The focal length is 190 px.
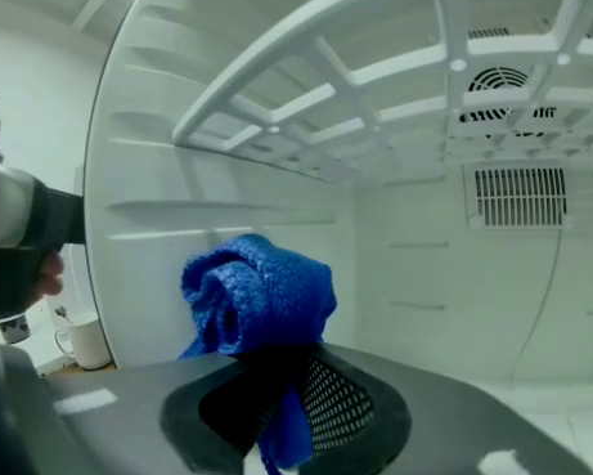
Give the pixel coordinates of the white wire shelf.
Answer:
[392, 89]

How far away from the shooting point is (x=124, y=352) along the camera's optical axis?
57 millimetres

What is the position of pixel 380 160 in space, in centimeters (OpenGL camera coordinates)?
(6.1, 5.7, -13.2)

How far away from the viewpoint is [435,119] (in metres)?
0.07

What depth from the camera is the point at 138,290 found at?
65 millimetres

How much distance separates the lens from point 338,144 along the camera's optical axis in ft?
0.34

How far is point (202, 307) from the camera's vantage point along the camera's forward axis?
0.09 metres

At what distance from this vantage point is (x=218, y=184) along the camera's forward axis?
0.314 ft

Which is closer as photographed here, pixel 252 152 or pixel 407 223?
pixel 252 152

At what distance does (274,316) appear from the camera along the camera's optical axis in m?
0.08

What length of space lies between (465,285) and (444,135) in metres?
0.14

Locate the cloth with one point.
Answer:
[257, 295]

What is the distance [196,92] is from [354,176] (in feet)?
0.48

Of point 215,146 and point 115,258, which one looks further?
point 215,146

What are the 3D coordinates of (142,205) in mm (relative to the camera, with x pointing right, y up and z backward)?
(-64, 14, -68)

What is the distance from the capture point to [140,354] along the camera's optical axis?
0.06 meters

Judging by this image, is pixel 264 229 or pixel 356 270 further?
pixel 356 270

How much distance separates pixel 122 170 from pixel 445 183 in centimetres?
22.5

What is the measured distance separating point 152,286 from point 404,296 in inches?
8.03
